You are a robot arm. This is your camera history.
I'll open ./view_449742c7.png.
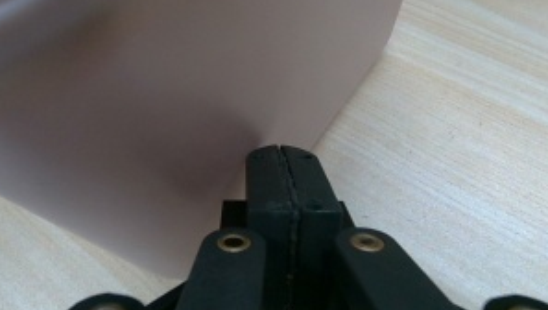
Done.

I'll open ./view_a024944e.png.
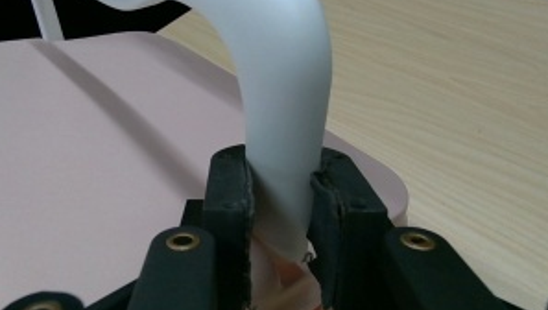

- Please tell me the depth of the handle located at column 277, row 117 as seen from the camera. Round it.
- 3 inches
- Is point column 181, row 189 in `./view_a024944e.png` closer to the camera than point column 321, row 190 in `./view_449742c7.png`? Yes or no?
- No
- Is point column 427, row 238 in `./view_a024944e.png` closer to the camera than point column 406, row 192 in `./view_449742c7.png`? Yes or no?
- Yes
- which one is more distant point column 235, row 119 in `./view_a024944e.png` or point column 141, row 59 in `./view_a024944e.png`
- Point column 141, row 59 in `./view_a024944e.png`
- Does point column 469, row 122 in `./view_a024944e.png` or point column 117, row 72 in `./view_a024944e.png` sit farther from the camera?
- Point column 469, row 122 in `./view_a024944e.png`
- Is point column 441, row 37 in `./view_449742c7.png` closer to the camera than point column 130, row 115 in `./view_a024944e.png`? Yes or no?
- No
